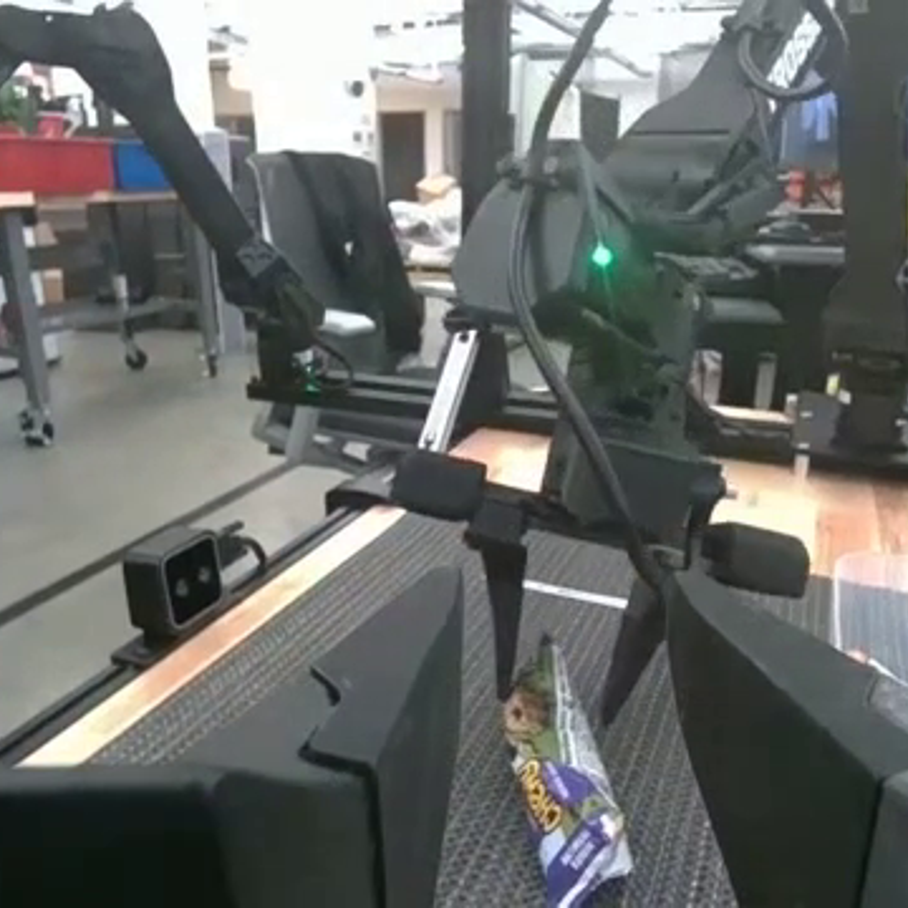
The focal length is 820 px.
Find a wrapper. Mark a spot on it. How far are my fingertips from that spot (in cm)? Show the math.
Where the fingertips would meet: at (569, 599), depth ~ 10.9 cm
Wrapper: at (578, 828), depth ~ 29.5 cm
Ahead = object depth - fingertip depth = 29.5 - 10.9 = 18.6 cm
Right of the fingertips ~ 2.2 cm
Down from the fingertips ~ 11.4 cm
Total distance = sqrt(ahead**2 + right**2 + down**2) = sqrt(18.6**2 + 2.2**2 + 11.4**2) = 21.9 cm
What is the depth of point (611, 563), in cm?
54.9
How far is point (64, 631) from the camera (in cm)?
207.1
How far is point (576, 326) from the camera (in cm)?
33.2
